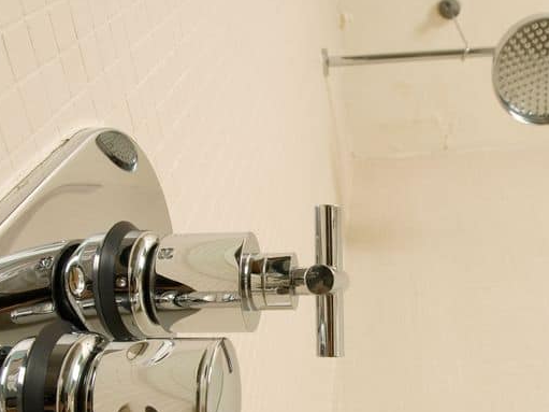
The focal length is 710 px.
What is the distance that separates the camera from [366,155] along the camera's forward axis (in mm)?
2394

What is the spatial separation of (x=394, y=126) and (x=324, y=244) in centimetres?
201

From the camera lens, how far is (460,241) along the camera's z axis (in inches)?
69.9

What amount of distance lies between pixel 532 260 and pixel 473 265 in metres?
0.14

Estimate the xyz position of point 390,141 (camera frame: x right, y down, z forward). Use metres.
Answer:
(0.39, -0.21, 2.37)

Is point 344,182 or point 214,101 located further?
point 344,182

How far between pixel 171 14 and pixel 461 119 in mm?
1906

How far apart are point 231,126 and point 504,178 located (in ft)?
5.10

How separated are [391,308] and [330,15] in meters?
0.83

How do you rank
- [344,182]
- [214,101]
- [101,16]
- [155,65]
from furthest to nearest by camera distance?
[344,182]
[214,101]
[155,65]
[101,16]

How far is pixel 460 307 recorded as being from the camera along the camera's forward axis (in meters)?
1.53

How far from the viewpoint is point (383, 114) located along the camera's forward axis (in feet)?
7.68

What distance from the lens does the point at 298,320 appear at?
1.03m

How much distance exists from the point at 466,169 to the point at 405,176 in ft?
0.63

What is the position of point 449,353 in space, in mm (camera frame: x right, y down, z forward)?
(355, 299, 1409)

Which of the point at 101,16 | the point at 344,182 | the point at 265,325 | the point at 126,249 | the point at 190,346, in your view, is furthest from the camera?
the point at 344,182

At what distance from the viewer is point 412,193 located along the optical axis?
208 cm

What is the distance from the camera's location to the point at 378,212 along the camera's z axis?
1.99 meters

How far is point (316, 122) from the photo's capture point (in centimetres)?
150

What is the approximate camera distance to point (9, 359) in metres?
0.24

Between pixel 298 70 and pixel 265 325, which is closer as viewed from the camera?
pixel 265 325

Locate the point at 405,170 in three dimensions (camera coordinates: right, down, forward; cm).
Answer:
(42, -11, 226)

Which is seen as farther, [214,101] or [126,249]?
[214,101]
